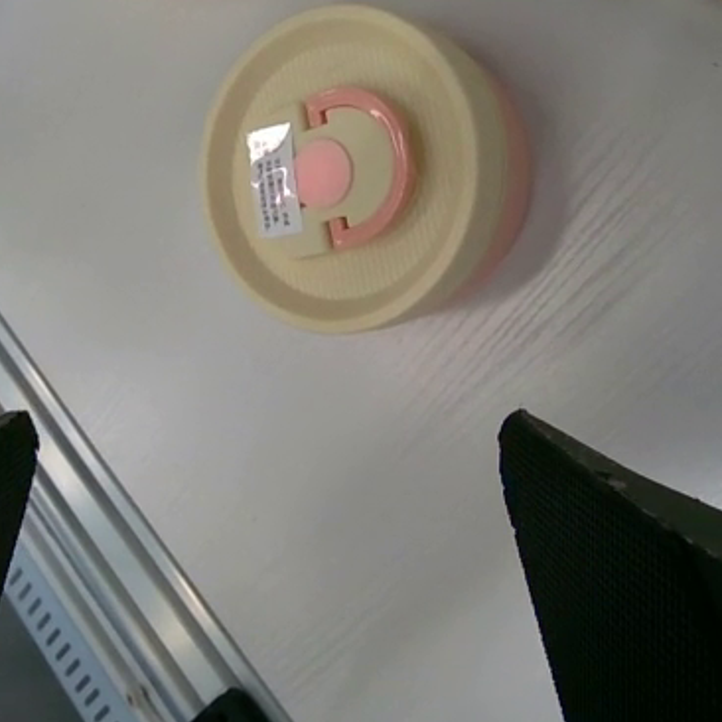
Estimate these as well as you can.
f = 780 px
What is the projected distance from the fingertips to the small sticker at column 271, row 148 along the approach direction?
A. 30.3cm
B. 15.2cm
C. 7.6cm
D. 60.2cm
B

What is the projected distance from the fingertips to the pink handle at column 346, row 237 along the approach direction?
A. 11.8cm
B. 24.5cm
A

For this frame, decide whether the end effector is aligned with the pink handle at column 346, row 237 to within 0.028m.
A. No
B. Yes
A

